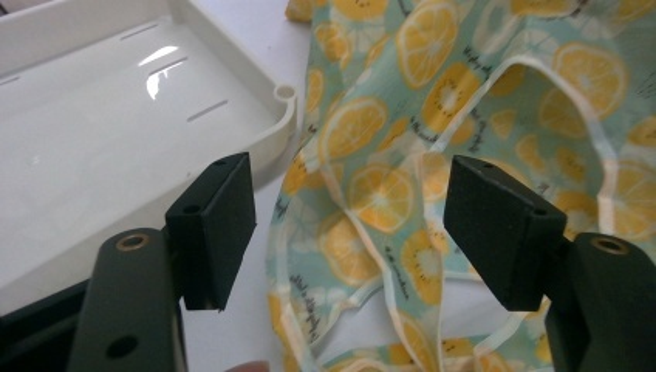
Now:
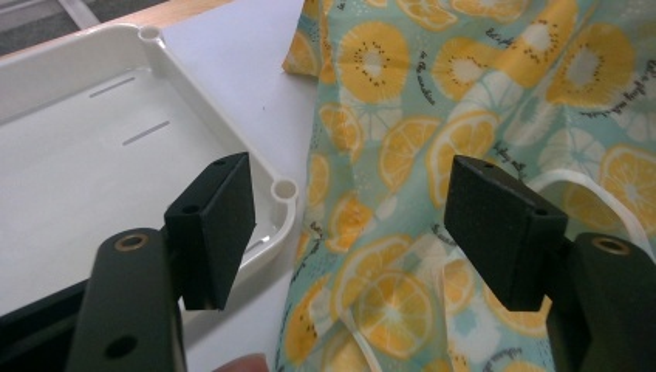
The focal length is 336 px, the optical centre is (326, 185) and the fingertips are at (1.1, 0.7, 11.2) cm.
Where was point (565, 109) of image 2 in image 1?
[527, 18]
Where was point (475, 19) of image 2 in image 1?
out of view
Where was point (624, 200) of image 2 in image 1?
[578, 88]
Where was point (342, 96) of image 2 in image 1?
[332, 15]
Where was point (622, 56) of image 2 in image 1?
out of view
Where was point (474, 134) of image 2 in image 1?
[436, 18]
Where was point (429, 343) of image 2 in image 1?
[411, 218]
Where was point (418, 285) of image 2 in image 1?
[401, 175]
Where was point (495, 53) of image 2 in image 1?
out of view
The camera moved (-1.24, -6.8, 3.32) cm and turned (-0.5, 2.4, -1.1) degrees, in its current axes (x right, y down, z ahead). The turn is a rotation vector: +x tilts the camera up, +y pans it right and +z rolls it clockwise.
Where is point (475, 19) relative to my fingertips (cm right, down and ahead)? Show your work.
Same point in image 1: out of view, so can't triangulate
Depth by eye ≈ 20.7 cm
Right of the camera = (x - centre x) · depth / focal length = (475 - 326) · 20.7 / 336 = 9.2 cm
Down from the camera = (y - centre y) · depth / focal length = (19 - 185) · 20.7 / 336 = -10.2 cm
Offset = (right, down, depth) - fingertips = (9.2, -10.2, 20.7) - (1.1, 0.7, 11.2) = (8.1, -10.9, 9.5) cm
If I closed now, would that point be between the fingertips? no
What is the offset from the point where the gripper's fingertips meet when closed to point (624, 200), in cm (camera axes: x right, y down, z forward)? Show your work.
Same point in image 1: (578, 88)
Lens distortion: small
Corrected for the turn = (578, 88) rotated by (0.5, -2.4, 1.1) degrees = (559, 92)
Disparity in y = 92 - 200 = -108 px
Pixels from centre = 92 - 185 = -93 px
Depth = (focal length · move down - pixels from centre · move ahead) / disparity = (336 · (-6.8) - (-93) · 3.32) / (-108) = (-2284.8 - (-308.76)) / (-108) = -1976.04 / (-108) = 18.3 cm
Right of the camera ≈ 16.4 cm
Down from the camera ≈ 0.8 cm
Offset = (right, down, depth) - fingertips = (16.4, 0.8, 18.3) - (1.1, 0.7, 11.2) = (15.3, 0.1, 7.1) cm
If I closed now, would that point be between the fingertips? no
